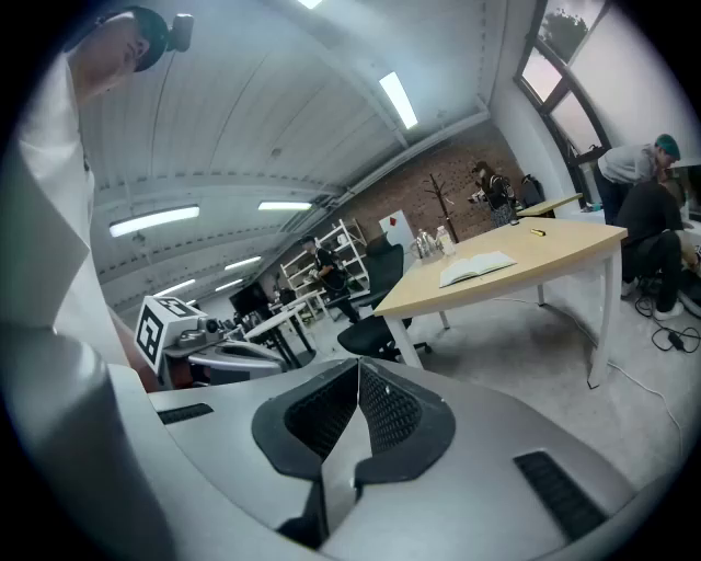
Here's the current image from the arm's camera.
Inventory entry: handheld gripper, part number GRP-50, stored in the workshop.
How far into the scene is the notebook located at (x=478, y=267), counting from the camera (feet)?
~1.7 ft.
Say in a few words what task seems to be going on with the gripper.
Carrying a handheld gripper through a workspace
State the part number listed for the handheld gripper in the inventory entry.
The part number listed for the handheld gripper is GRP-50.
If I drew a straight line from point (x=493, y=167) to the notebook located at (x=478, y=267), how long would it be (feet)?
~12.1 ft.
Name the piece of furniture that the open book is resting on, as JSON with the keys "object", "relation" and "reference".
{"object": "open book", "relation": "on", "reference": "wooden-topped table"}
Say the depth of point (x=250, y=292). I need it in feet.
~13.4 ft.
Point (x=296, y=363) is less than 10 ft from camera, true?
Yep.
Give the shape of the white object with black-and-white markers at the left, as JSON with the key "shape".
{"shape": "cube"}
